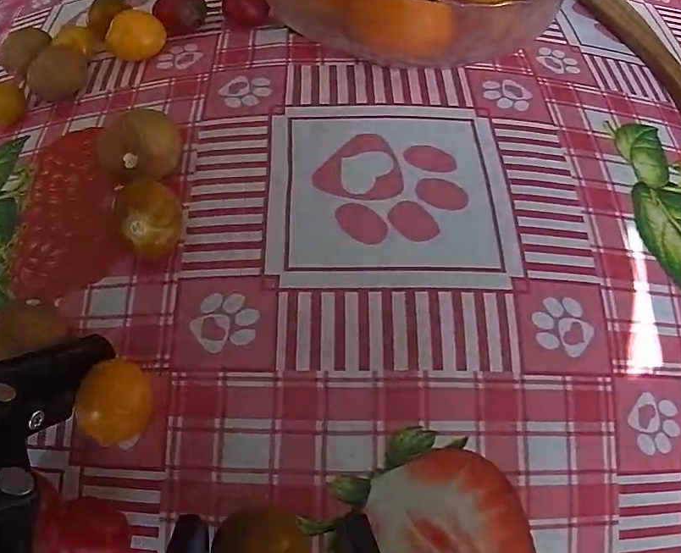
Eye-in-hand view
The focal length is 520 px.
Is the point at (30, 502) more in the foreground than the point at (170, 273)? Format: JSON
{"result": true}
Is the point at (528, 196) more in the foreground than the point at (96, 61)? Format: JSON
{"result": true}
Is the point at (310, 184) more in the foreground than the point at (179, 465)? Format: JSON
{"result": false}
